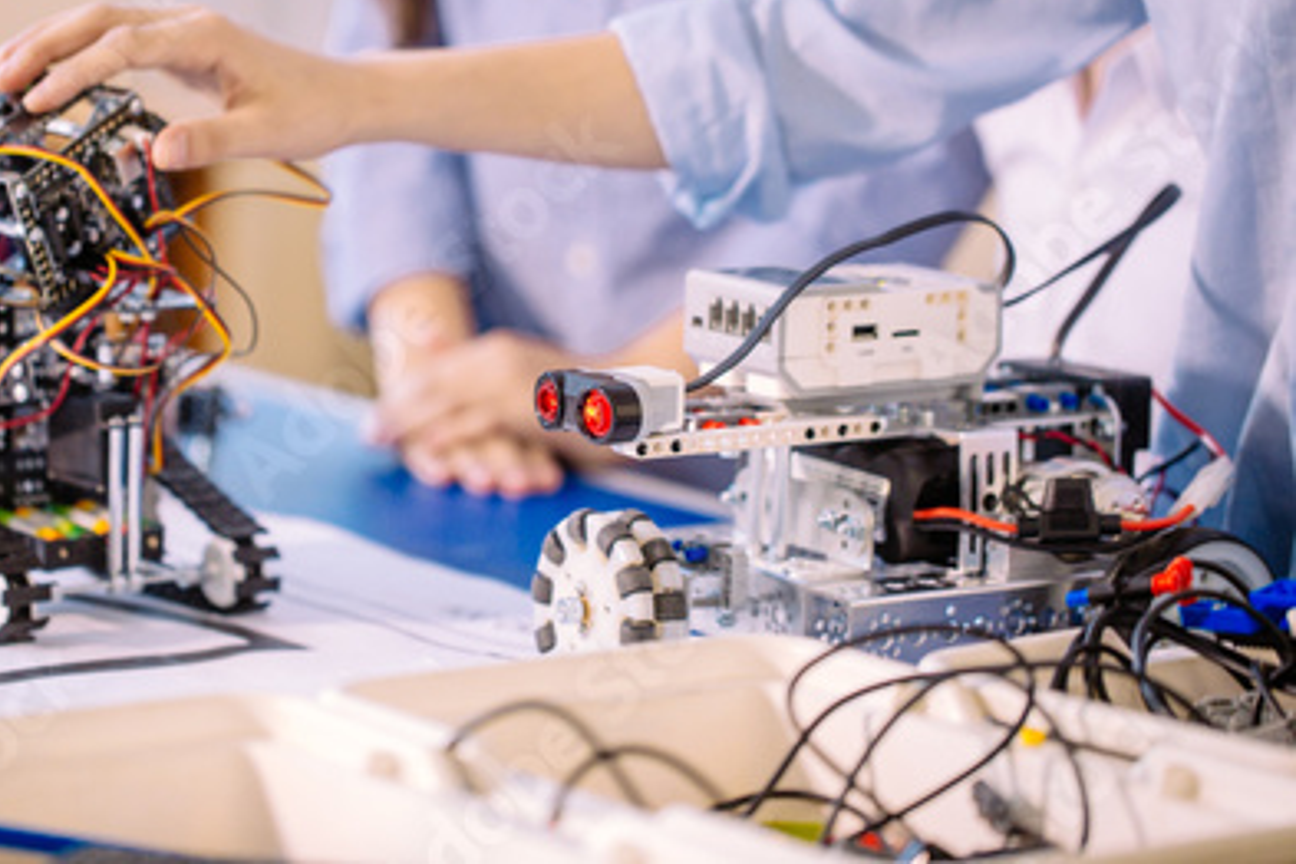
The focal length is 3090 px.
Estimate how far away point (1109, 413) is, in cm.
113.5
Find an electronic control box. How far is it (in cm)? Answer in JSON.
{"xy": [849, 334], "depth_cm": 106.8}
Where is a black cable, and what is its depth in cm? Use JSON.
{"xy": [842, 258], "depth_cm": 108.8}
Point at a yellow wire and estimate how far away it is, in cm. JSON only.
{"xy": [252, 192], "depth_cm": 119.3}
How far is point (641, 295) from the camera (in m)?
1.783
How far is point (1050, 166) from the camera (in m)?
1.533
